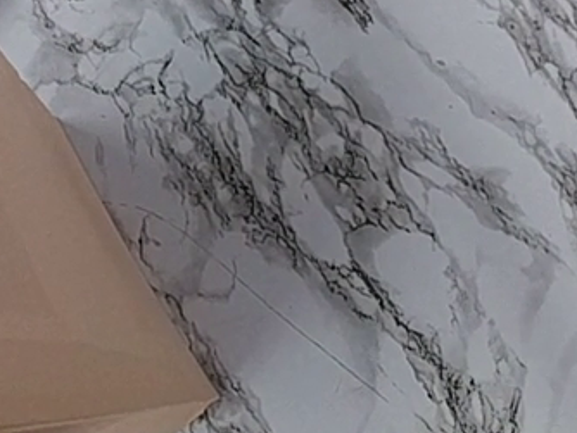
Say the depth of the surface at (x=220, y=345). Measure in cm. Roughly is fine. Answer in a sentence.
In this image, the depth of the surface at (x=220, y=345) is roughly 33 centimetres.
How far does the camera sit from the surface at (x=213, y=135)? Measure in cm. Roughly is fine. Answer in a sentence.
The camera depth at the surface at (x=213, y=135) is 37 centimetres.
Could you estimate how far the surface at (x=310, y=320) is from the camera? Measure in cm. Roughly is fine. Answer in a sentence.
The estimated depth of the surface at (x=310, y=320) from the camera is 34 centimetres.
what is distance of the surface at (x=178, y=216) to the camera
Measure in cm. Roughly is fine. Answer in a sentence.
The camera depth at the surface at (x=178, y=216) is 35 centimetres.
